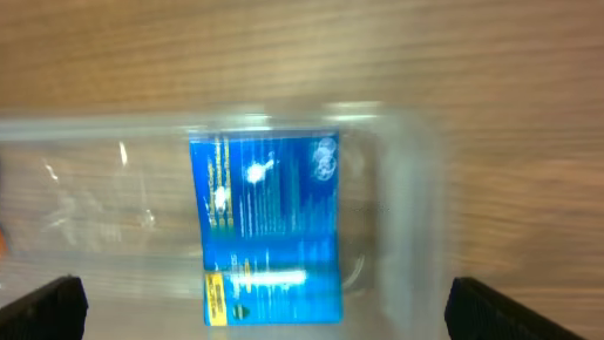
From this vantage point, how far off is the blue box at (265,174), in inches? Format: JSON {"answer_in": 8.1}
